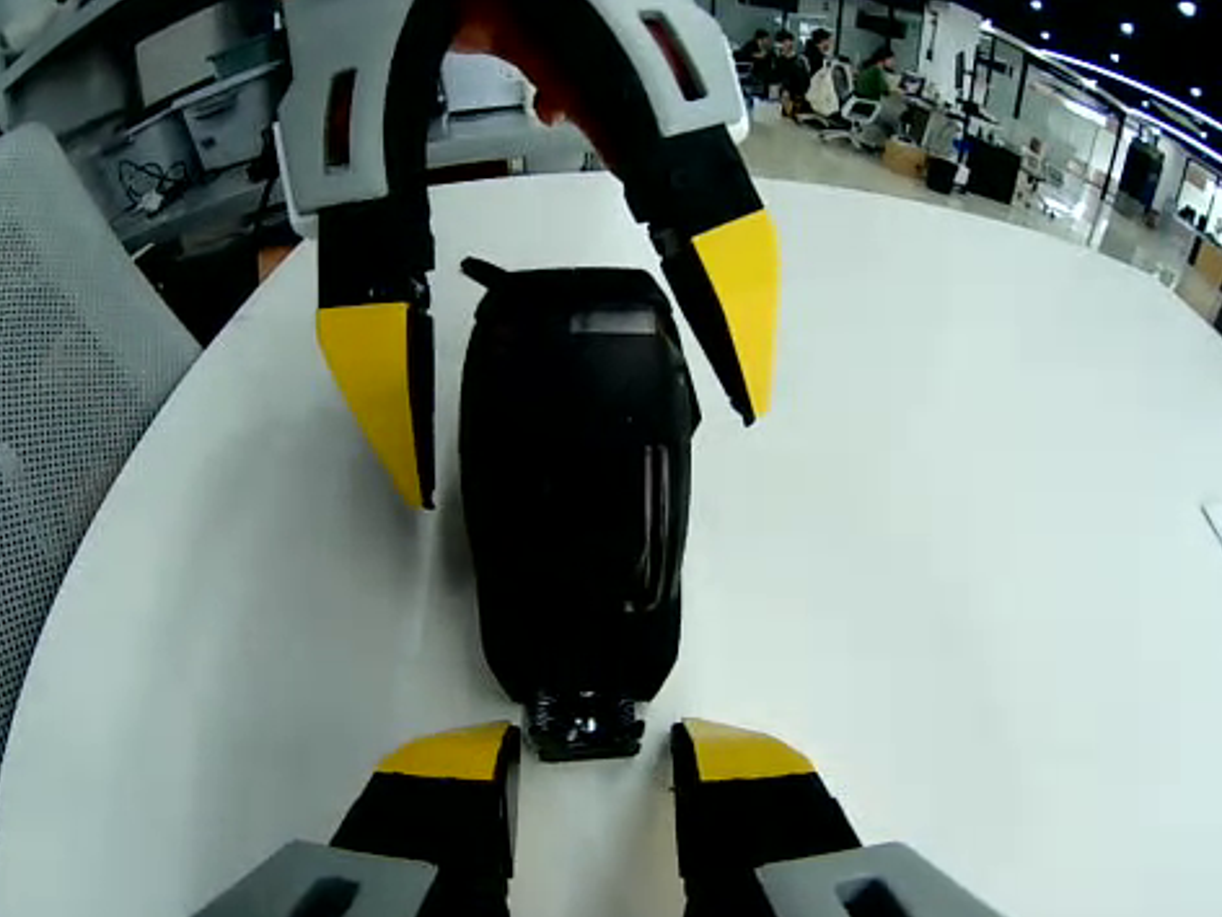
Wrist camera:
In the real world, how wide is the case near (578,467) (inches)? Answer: The case near (578,467): about 1.7 inches.
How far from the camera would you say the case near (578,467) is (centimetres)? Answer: Roughly 10.0 centimetres from the viewpoint.
